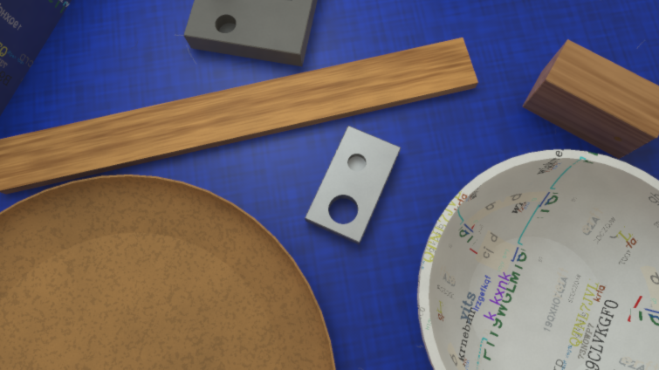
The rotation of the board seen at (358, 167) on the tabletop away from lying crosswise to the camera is 66 deg.
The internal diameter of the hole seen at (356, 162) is 11 mm.
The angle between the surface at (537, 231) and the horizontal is 40 deg.
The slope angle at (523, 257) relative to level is 0 deg.
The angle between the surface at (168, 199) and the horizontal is 35 deg.
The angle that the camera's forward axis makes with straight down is 14 deg.
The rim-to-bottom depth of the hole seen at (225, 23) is 10 mm.
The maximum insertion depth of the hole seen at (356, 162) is 6 mm.
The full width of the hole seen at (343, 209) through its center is 17 mm.
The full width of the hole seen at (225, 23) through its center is 13 mm.
